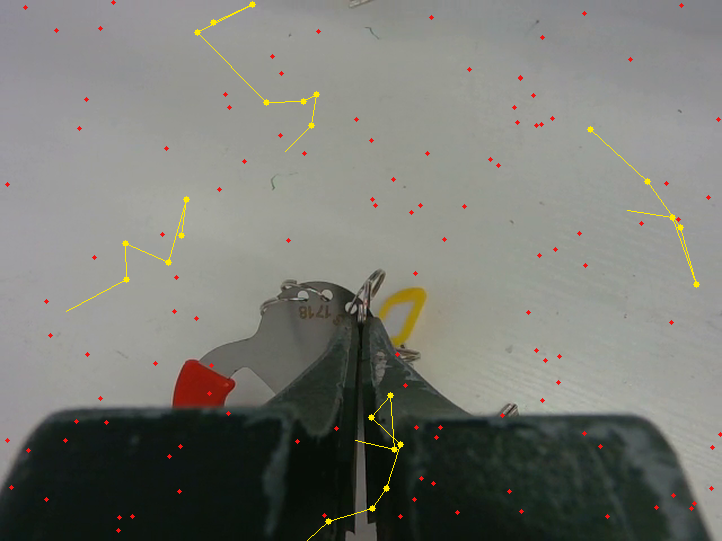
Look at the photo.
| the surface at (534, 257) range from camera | 9.0 in. |
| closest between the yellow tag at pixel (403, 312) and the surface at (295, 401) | The surface at (295, 401). |
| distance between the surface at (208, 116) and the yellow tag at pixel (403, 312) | 7.2 in. |
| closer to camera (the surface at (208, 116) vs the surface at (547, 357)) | The surface at (547, 357). |
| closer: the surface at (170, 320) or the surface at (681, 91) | The surface at (170, 320). |
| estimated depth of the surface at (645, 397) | 7.7 in. |
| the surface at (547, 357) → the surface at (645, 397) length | 1.8 in. |
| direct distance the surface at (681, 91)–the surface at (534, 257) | 5.9 in. |
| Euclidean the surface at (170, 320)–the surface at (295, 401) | 6.8 in. |
